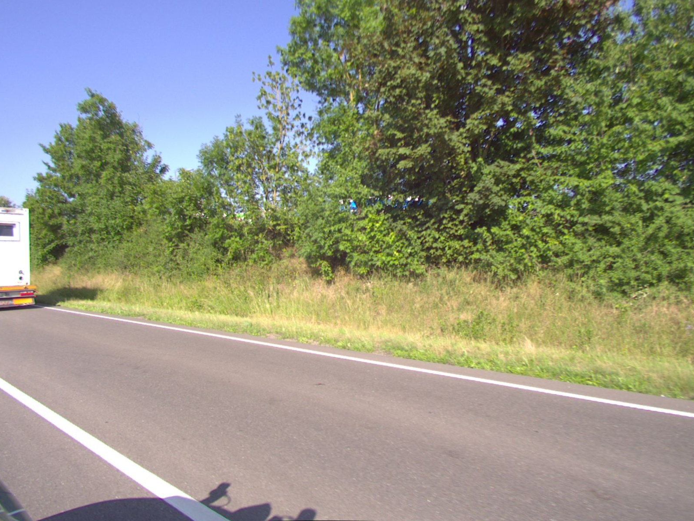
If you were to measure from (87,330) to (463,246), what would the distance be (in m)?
9.23

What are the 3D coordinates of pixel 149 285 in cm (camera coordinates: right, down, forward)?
(-843, 105, 1801)

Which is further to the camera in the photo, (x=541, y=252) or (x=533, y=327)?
(x=541, y=252)

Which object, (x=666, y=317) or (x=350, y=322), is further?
(x=350, y=322)

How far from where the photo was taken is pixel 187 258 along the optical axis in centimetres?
1847

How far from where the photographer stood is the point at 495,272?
10288mm

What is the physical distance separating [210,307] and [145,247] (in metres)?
9.21

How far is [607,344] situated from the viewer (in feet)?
24.7

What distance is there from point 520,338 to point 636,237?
3.08 m

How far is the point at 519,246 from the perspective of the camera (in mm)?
9940

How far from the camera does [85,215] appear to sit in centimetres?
2575

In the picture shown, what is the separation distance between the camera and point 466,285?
34.5 ft

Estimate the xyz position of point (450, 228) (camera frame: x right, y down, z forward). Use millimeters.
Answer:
(2630, -803, 11185)

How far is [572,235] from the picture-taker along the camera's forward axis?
931cm

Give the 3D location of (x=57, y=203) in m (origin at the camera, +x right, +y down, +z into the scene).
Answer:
(-18.61, -3.57, 26.88)

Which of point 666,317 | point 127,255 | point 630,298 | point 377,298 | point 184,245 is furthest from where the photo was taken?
point 127,255

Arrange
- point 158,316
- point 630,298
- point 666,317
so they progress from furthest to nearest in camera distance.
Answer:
point 158,316 > point 630,298 > point 666,317

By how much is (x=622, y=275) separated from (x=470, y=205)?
3492 millimetres

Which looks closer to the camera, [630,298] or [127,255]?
[630,298]

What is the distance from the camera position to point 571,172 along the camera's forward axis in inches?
414

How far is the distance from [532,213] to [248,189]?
38.7ft

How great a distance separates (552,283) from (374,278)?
478 cm

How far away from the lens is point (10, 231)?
13.6 meters
